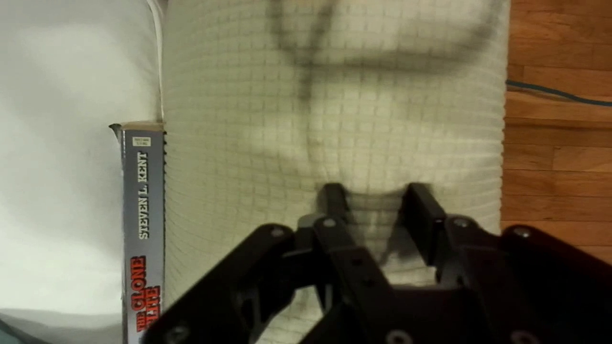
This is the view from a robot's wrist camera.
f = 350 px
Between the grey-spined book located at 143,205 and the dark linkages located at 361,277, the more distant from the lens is the grey-spined book.
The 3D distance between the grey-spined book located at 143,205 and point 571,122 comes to nine hundred ninety-seven millimetres.
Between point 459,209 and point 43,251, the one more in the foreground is point 459,209.
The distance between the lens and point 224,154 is one hundred eighty-four millimetres.
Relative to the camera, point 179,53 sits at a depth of two hundred five millimetres.
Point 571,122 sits eight hundred sixty-six millimetres from the camera.
